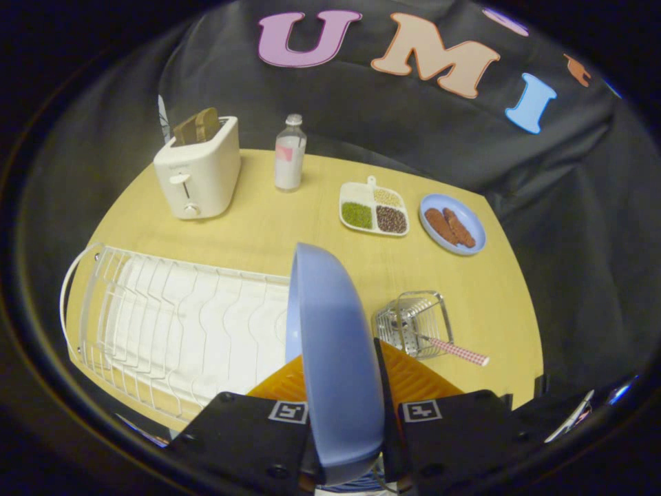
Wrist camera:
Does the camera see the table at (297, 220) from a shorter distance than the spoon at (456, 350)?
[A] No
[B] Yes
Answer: [A] No
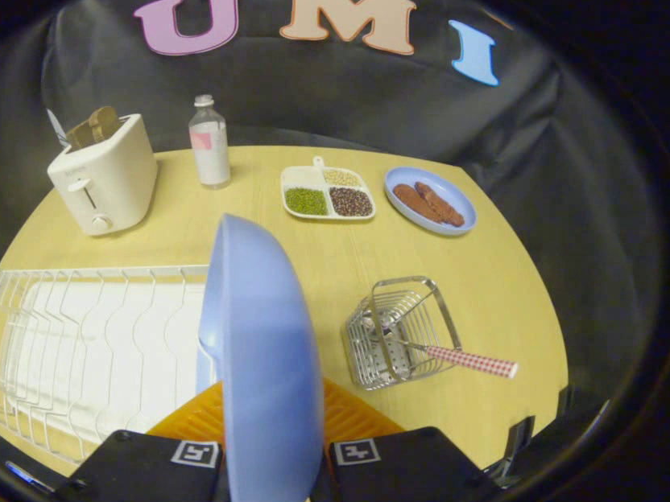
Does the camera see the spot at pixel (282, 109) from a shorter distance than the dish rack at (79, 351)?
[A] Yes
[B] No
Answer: [B] No
